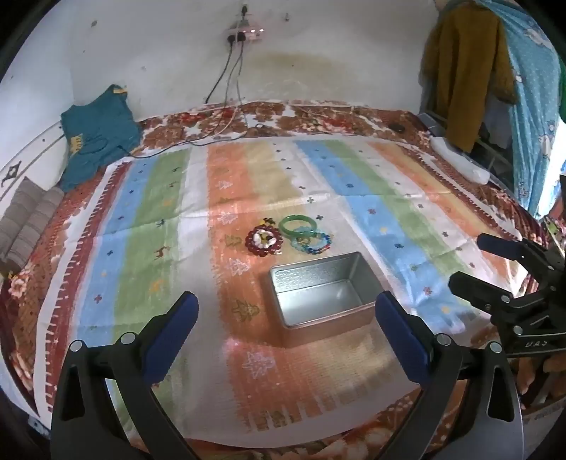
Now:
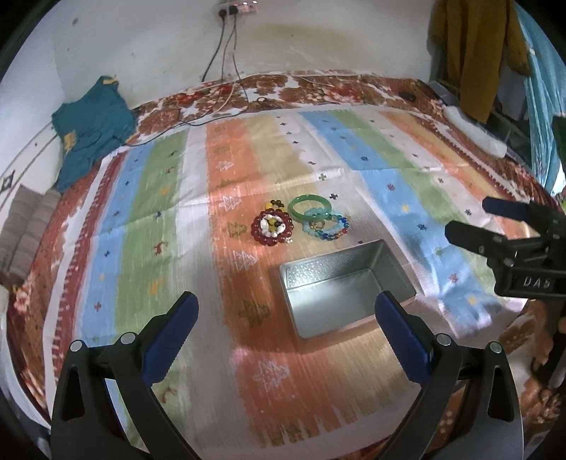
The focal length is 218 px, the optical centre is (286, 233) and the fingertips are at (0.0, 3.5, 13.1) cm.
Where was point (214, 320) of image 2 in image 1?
[209, 315]
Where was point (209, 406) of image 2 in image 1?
[200, 390]
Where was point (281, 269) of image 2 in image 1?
[272, 272]
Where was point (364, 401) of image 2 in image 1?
[342, 391]
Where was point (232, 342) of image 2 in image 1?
[224, 334]
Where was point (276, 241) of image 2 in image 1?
[267, 252]
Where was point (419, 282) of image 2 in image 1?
[394, 293]
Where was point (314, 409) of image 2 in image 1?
[296, 397]
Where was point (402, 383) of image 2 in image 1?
[378, 377]
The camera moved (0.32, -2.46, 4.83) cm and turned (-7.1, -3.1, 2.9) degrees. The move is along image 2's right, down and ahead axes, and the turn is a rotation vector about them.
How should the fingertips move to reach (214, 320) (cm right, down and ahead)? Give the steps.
Match in image 1: (209, 315)
Lens distortion: small
Without the rotation = (209, 315) rotated by (7.1, 3.1, -2.9) degrees = (228, 288)
Disparity in y = 288 − 320 = -32 px
Pixels from centre = 288 − 233 = 55 px
Depth = (focal length × move down − pixels from centre × move ahead) ÷ disparity = (218 × (-2.46) − 55 × 4.83) ÷ (-32) = (-536.28 − 265.65) ÷ (-32) = -801.93 ÷ (-32) = 25.1 cm
Right of the camera ≈ -9.2 cm
Down from the camera ≈ 11.1 cm
From the fingertips = (right, down, depth) − fingertips = (-9.2, 11.1, 25.1) − (0.0, 3.5, 13.1) = (-9.2, 7.6, 12.0) cm
If I closed now, would that point be between the fingertips? no
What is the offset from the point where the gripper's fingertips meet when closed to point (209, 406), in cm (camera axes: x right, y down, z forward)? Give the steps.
Match in image 1: (200, 390)
Lens distortion: too large to triangulate
Depth by eye ≈ 17.5 cm
Right of the camera ≈ -8.6 cm
Down from the camera ≈ 19.3 cm
From the fingertips = (right, down, depth) − fingertips = (-8.6, 19.3, 17.5) − (0.0, 3.5, 13.1) = (-8.6, 15.8, 4.4) cm
If I closed now, would that point be between the fingertips? no
